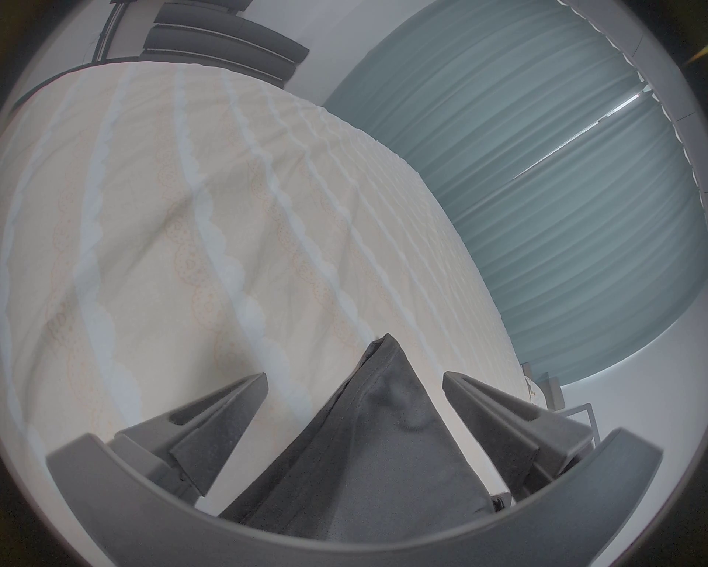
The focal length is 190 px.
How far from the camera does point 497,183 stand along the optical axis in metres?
0.962

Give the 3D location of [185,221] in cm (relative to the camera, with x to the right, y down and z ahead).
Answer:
(-10.4, -3.9, 9.2)

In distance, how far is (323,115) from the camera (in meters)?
0.360

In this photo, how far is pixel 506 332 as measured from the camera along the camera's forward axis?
857mm

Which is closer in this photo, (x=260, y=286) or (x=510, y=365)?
(x=260, y=286)

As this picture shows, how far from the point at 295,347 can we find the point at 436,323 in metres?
0.218

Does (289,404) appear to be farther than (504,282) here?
No

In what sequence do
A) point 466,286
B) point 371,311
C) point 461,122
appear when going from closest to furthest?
1. point 371,311
2. point 466,286
3. point 461,122

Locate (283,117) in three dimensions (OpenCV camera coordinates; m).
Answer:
(-0.109, -0.263, 0.232)

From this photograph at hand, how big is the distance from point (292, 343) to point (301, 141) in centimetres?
27.5

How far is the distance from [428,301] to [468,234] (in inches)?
46.70

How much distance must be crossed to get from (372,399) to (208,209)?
0.176m

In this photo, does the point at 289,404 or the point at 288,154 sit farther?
the point at 288,154

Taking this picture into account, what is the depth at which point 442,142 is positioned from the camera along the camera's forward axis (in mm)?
1063

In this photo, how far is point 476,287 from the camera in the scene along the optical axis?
0.644 meters

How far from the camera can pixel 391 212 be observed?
1.087 feet

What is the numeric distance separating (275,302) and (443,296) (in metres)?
0.299

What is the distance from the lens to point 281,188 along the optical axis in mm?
166

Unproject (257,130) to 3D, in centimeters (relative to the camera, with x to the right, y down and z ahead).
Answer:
(-11.5, -18.6, 17.8)

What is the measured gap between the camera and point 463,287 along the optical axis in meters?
0.481

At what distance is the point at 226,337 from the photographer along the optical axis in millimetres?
88

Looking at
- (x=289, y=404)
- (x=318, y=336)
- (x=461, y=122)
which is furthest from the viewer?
(x=461, y=122)

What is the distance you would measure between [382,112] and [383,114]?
0.018m
